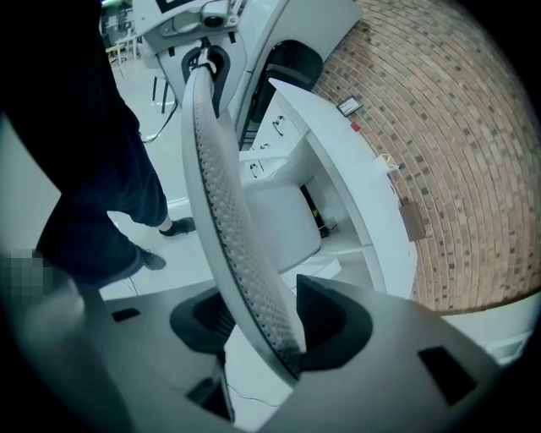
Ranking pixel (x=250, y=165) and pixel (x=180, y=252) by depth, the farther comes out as pixel (x=250, y=165).
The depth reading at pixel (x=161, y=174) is 79 cm.
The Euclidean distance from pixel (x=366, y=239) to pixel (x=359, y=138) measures 62 cm.
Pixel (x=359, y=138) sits 60 cm from the camera.
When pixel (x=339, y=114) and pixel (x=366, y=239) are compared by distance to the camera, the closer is pixel (x=366, y=239).
